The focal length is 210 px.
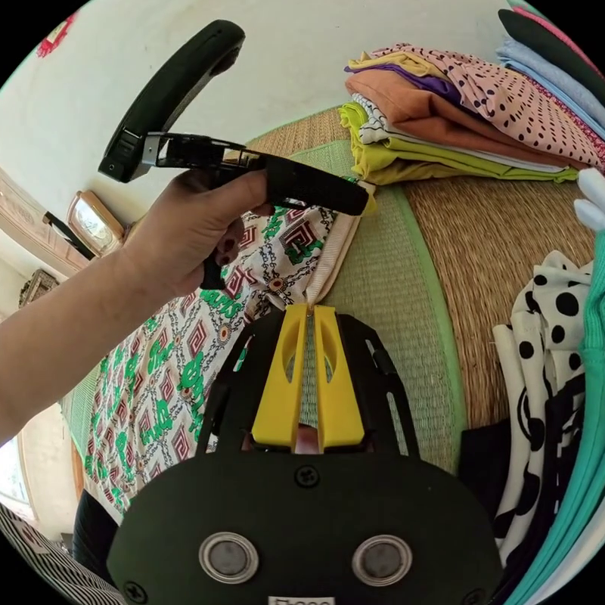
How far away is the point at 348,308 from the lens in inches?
6.66

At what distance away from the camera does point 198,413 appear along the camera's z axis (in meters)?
0.188

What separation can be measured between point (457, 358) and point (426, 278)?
2.63 inches

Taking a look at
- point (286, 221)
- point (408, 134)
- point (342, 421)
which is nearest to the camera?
point (342, 421)

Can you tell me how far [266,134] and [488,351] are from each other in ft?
2.063

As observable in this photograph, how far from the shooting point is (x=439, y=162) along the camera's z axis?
0.544 feet

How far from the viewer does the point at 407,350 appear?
0.447 ft

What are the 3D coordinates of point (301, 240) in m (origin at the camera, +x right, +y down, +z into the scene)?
(-0.001, -0.063, 0.211)

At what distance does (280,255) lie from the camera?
0.215 m

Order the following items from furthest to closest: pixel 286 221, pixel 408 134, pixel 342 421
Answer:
pixel 286 221
pixel 408 134
pixel 342 421

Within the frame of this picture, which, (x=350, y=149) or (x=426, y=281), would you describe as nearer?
(x=426, y=281)

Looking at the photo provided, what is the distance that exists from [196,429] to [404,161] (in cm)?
35.6

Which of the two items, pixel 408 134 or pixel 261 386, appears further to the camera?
pixel 408 134

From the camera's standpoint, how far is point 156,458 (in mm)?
185

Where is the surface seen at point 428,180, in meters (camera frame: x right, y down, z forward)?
(0.143, -0.143, 0.196)

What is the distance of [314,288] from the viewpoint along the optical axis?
17.9 centimetres

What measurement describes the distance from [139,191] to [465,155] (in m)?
0.962

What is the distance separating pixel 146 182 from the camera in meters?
0.587

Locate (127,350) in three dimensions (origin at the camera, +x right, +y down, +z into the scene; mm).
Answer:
(-332, 85, 314)

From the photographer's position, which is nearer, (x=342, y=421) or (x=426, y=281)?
(x=342, y=421)

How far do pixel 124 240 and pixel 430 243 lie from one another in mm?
1044

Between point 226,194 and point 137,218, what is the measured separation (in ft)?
3.188

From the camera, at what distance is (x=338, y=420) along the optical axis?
0.203 ft
